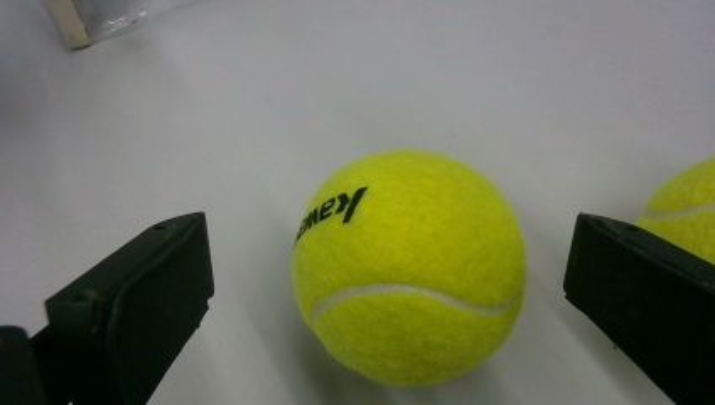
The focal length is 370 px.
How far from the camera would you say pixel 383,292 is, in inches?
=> About 3.1in from the camera.
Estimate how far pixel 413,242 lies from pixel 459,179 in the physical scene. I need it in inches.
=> Best guess: 0.8in.
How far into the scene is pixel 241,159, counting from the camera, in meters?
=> 0.166m from the camera.
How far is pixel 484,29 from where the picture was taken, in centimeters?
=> Depth: 20.3cm.
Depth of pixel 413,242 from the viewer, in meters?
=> It's roughly 0.078m from the lens.
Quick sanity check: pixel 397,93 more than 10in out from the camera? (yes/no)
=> No
